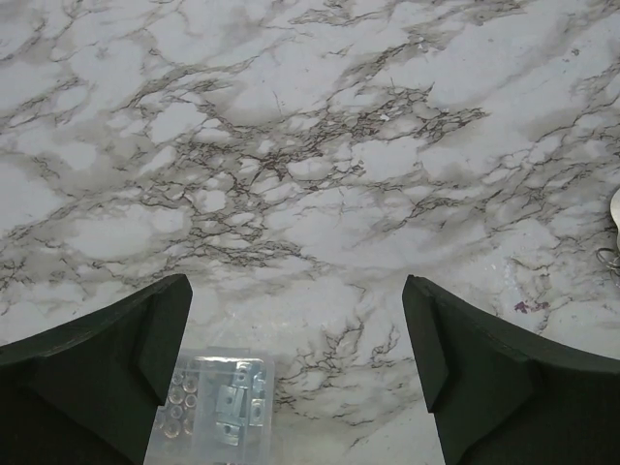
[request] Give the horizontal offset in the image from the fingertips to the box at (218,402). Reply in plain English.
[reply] My estimate is 5.8 cm left.
